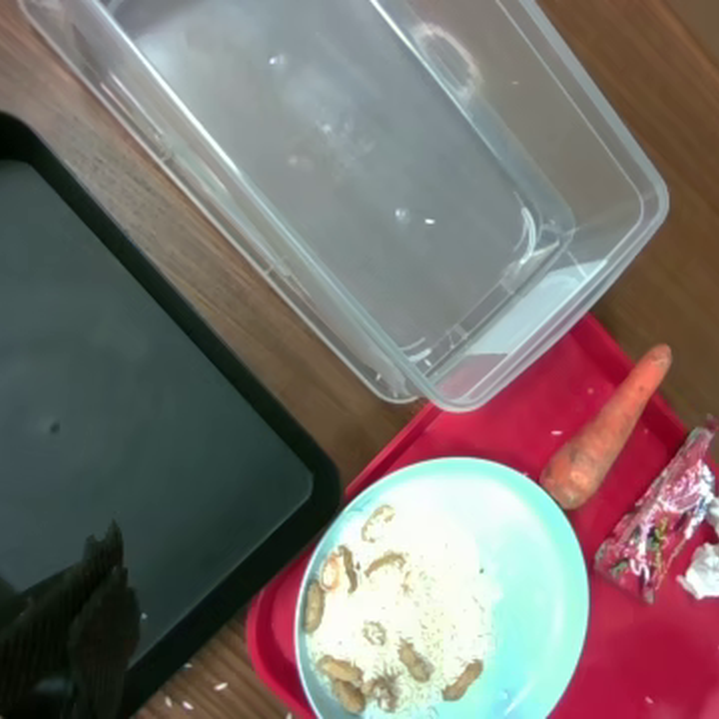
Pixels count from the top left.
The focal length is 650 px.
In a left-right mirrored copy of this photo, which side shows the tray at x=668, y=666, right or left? Left
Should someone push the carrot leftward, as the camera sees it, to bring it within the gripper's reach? Yes
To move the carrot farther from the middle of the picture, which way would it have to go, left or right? Right
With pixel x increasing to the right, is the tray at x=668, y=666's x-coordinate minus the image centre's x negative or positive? Positive
